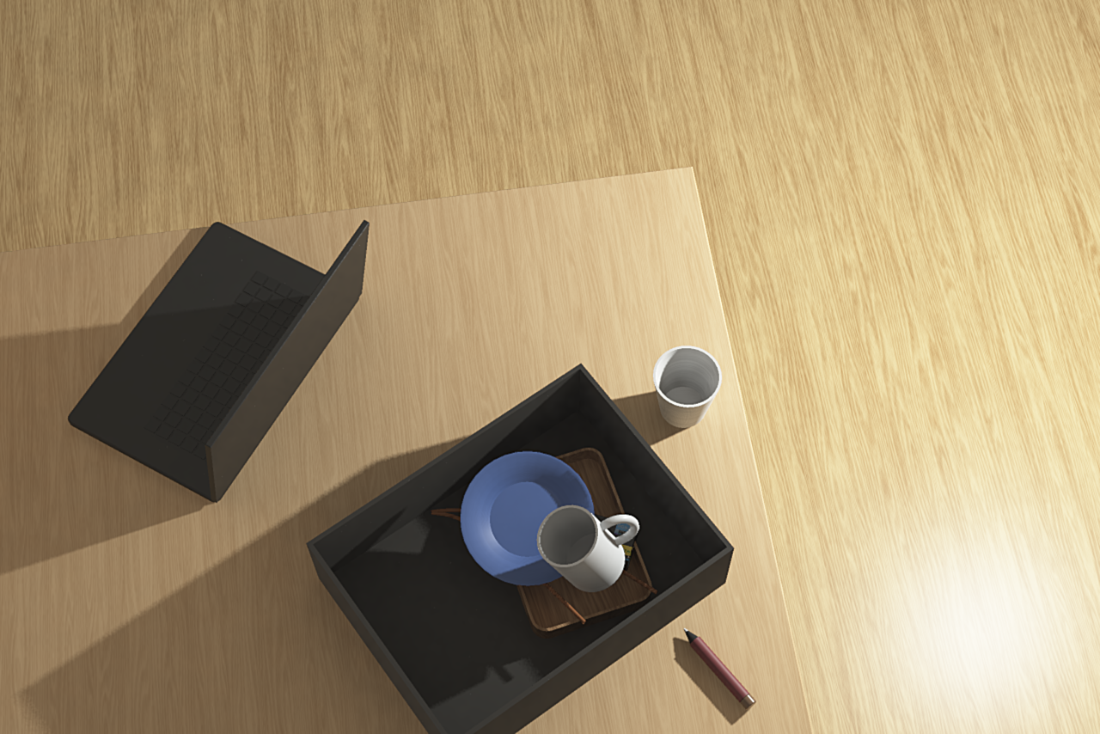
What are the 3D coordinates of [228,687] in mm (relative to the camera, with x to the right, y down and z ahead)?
(-385, 383, 2083)

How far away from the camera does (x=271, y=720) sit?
2064 mm

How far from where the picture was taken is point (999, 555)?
9.301 feet

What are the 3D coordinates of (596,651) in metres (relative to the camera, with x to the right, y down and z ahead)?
(0.054, 0.325, 1.997)

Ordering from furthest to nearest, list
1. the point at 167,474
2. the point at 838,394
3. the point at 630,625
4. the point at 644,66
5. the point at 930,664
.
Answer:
the point at 644,66 > the point at 838,394 > the point at 930,664 > the point at 167,474 > the point at 630,625

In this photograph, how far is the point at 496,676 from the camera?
6.835ft

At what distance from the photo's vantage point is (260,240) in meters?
2.36

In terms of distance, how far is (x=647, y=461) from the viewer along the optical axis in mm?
2114

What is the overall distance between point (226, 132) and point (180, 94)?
0.412ft

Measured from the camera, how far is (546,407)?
2.17m

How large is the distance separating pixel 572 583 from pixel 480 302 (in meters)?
0.45

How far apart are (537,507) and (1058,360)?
1.27 metres

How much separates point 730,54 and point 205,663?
170.0 centimetres

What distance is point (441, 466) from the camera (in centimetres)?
209.8

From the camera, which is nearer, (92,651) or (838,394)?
(92,651)

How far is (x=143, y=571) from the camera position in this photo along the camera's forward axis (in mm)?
2149
